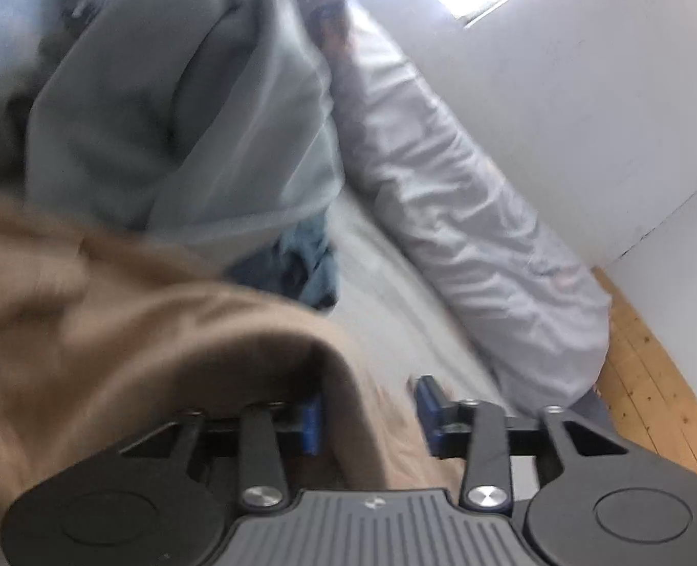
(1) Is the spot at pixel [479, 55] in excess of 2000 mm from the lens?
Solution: No
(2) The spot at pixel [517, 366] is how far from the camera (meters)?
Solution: 0.636 m
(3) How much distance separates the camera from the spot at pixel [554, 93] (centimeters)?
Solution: 107.0 cm
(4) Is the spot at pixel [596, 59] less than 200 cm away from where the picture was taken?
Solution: Yes
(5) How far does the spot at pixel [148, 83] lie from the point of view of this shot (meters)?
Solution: 0.185 m
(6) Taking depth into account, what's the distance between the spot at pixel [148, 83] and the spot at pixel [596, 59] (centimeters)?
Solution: 143.7 cm
